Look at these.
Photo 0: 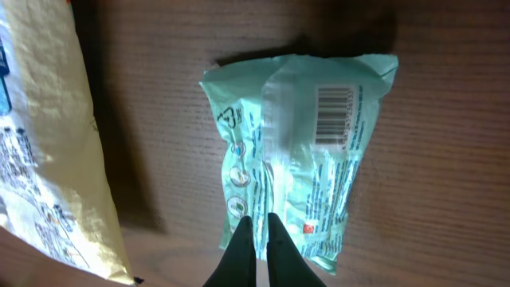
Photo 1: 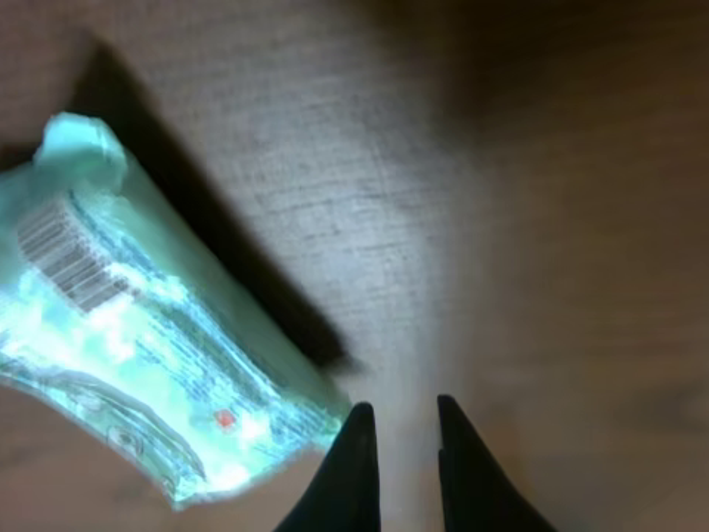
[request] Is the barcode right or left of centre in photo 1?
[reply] left
